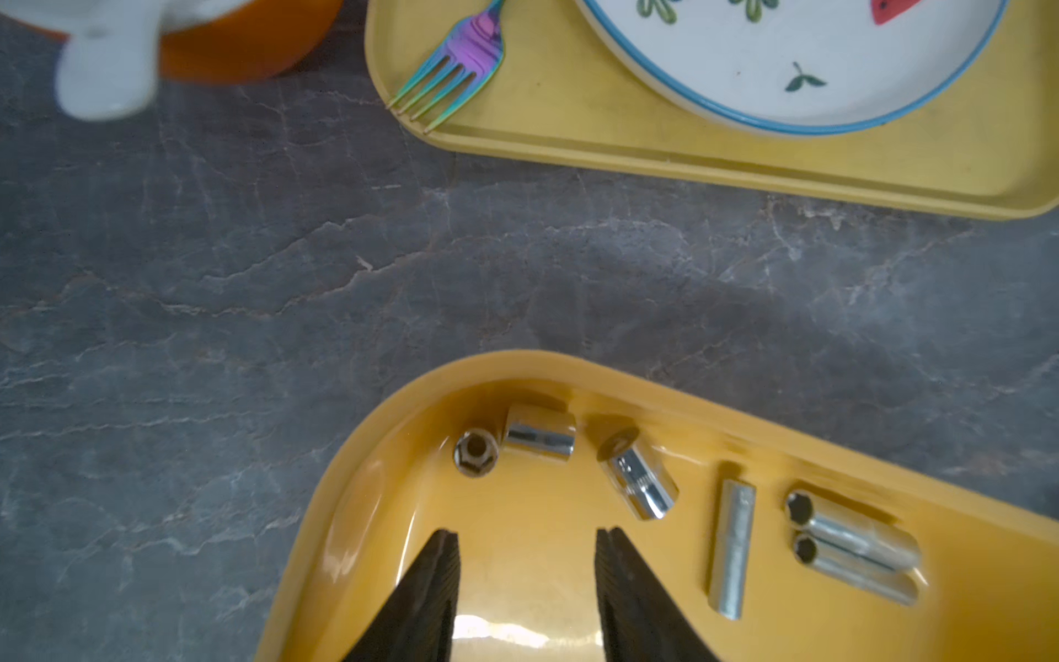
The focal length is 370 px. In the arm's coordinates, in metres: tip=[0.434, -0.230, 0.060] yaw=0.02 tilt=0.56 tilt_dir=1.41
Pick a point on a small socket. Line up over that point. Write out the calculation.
Small socket: at (476, 453)
Spot straight below the gripper: (513, 486)
Error right in the picture ≈ -0.013 m
Error up in the picture ≈ 0.015 m
Picture right, in the arm's axes = (cos(yaw), sin(yaw)) = (cos(0.02), sin(0.02)) = (1.000, 0.020)
Picture up, in the arm's axes = (-sin(yaw), cos(yaw)) = (-0.020, 1.000)
Move = error right * picture right + error up * picture up = -0.013 * (1.000, 0.020) + 0.015 * (-0.020, 1.000) = (-0.013, 0.015) m
Target = tip + move = (0.434, -0.230) + (-0.013, 0.015) = (0.421, -0.215) m
Length of the move = sqrt((-0.013)^2 + 0.015^2) = 0.01985 m
Already lined up (within 0.02 m)? 0.01985 < 0.02, so yes
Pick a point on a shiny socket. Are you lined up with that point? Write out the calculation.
Shiny socket: at (630, 460)
Spot straight below the gripper: (513, 486)
Error right in the picture ≈ 0.041 m
Error up in the picture ≈ 0.011 m
Picture right, in the arm's axes = (cos(yaw), sin(yaw)) = (cos(0.02), sin(0.02)) = (1.000, 0.020)
Picture up, in the arm's axes = (-sin(yaw), cos(yaw)) = (-0.020, 1.000)
Move = error right * picture right + error up * picture up = 0.041 * (1.000, 0.020) + 0.011 * (-0.020, 1.000) = (0.041, 0.012) m
Target = tip + move = (0.434, -0.230) + (0.041, 0.012) = (0.475, -0.218) m
Length of the move = sqrt(0.041^2 + 0.012^2) = 0.043 m
Lined up (within 0.02 m)? 0.043 >= 0.02, so no
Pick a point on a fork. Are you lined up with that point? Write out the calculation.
Fork: at (469, 56)
Spot straight below the gripper: (513, 486)
Error right in the picture ≈ -0.017 m
Error up in the picture ≈ 0.159 m
Picture right, in the arm's axes = (cos(yaw), sin(yaw)) = (cos(0.02), sin(0.02)) = (1.000, 0.020)
Picture up, in the arm's axes = (-sin(yaw), cos(yaw)) = (-0.020, 1.000)
Move = error right * picture right + error up * picture up = -0.017 * (1.000, 0.020) + 0.159 * (-0.020, 1.000) = (-0.020, 0.159) m
Target = tip + move = (0.434, -0.230) + (-0.020, 0.159) = (0.414, -0.071) m
Length of the move = sqrt((-0.020)^2 + 0.159^2) = 0.160 m
Lined up (within 0.02 m)? 0.160 >= 0.02, so no
